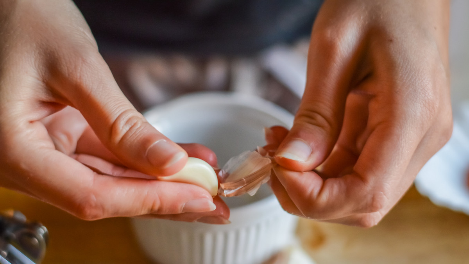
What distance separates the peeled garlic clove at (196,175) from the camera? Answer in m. about 0.240 m
